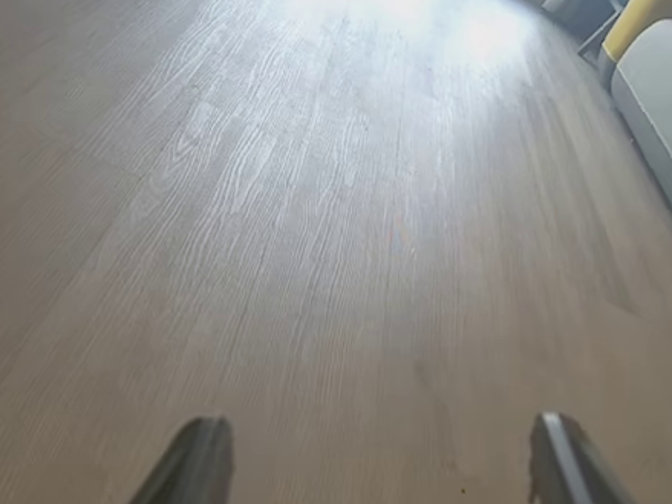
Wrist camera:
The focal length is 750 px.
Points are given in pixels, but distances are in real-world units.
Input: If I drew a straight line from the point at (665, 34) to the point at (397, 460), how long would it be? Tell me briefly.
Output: About 210.9 cm.
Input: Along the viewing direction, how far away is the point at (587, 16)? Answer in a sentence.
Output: It's 333.7 cm away.
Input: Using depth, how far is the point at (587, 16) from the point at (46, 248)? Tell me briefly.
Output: Roughly 304.1 cm in a straight line.
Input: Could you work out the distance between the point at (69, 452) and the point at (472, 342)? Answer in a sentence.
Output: It comes to 59.7 cm.
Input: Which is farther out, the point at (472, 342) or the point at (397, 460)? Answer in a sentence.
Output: The point at (472, 342) is further away.
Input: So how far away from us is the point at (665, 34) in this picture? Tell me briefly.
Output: 242.3 cm from the camera.
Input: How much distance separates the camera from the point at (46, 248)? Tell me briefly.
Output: 85.0 cm from the camera.
